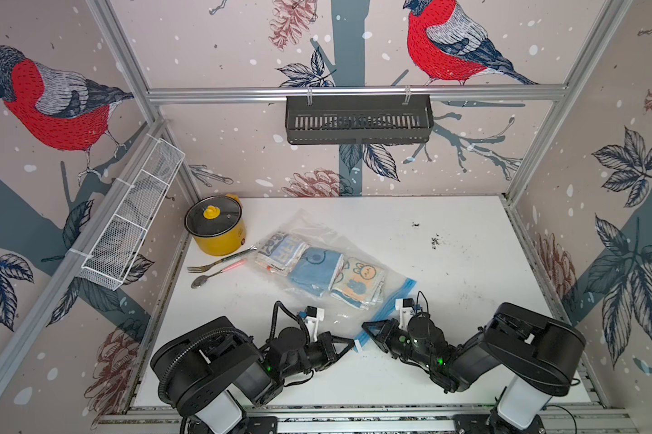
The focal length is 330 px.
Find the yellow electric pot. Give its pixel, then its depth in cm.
(215, 222), 109.0 cm
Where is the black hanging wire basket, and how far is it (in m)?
(312, 119), 0.950 m
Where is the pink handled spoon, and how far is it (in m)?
(199, 281), 1.014 m
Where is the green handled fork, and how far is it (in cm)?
(191, 268), 103.4 cm
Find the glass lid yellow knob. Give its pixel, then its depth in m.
(207, 216), 1.004 m
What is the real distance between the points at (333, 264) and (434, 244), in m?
0.353
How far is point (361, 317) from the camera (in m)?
0.897
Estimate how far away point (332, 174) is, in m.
1.208
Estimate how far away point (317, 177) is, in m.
1.216
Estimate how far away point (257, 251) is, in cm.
106.2
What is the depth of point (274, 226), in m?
1.152
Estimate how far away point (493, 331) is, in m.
0.525
